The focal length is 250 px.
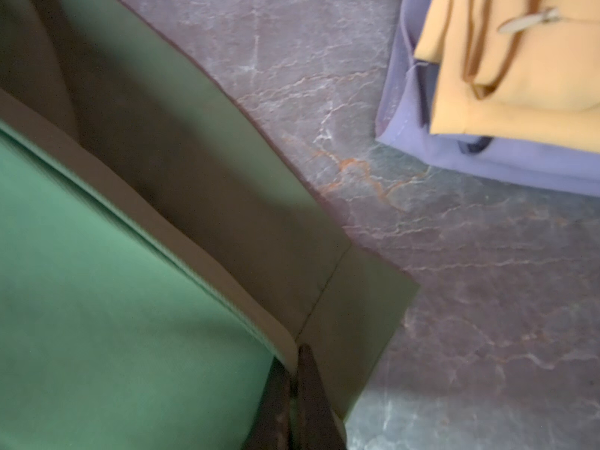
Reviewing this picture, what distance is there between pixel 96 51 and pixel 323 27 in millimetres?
141

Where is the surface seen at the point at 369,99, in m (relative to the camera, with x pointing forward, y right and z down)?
(0.147, 0.040, -0.068)

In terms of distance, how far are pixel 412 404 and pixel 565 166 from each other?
122 millimetres

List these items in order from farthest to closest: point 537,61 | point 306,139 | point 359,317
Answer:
point 306,139, point 359,317, point 537,61

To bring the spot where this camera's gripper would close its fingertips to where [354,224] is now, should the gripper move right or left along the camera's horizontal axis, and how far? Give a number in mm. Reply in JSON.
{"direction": "right", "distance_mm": 33}

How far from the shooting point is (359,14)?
15.5 cm

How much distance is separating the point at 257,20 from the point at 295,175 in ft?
0.329

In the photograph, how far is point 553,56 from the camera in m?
0.090

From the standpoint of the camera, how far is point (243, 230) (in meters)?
0.133

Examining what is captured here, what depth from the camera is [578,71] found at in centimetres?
9.0

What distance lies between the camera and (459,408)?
0.410 feet

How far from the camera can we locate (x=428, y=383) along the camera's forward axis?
12.7 centimetres

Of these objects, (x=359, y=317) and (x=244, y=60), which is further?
(x=244, y=60)

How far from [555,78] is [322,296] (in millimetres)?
118

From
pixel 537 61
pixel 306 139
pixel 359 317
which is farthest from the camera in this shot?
pixel 306 139

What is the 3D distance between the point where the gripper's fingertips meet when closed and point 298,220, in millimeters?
63

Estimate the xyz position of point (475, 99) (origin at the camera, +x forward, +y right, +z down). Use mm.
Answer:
(104, 70, -47)

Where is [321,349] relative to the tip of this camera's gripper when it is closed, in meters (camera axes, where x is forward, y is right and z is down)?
(0.025, 0.014, 0.006)

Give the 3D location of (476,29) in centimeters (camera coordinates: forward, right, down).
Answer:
(10.4, 7.1, -7.4)

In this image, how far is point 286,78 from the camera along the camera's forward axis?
151 mm

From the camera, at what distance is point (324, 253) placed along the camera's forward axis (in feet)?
0.428

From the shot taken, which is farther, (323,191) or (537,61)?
(323,191)

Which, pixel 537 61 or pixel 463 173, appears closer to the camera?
pixel 537 61

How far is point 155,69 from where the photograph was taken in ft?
0.487

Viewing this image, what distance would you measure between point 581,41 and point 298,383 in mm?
141

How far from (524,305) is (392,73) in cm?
13.1

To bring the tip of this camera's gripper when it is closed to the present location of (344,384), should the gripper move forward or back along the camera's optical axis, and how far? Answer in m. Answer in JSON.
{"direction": "forward", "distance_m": 0.025}
